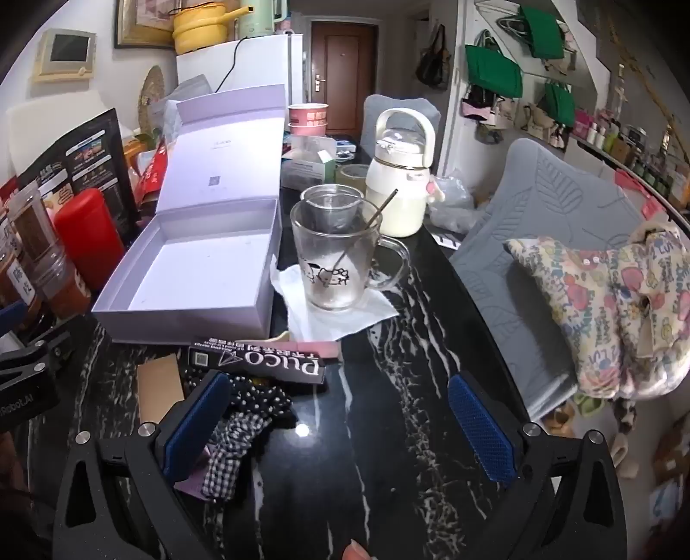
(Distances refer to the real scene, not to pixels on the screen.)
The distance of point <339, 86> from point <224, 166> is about 366.2 cm.
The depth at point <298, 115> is 45.2 cm.
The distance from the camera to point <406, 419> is 21.3 cm.
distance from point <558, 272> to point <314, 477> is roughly 36.4 cm
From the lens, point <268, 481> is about 17.0 cm away.
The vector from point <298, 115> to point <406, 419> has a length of 55.4 cm.
